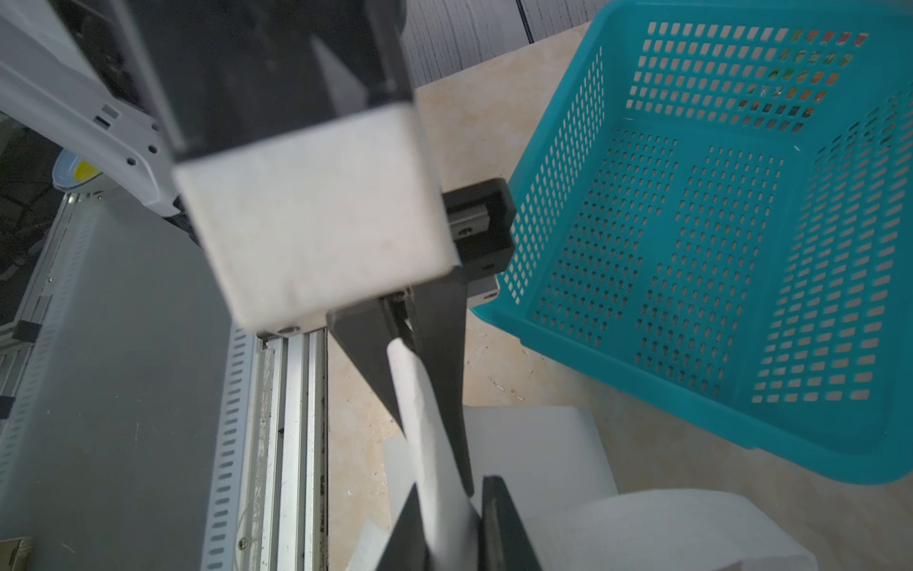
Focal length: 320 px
The side-to-side move that centers the gripper on the teal basket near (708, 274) is 0.24 meters to the right.
Looking through the camera, the teal basket is about 0.30 meters away.
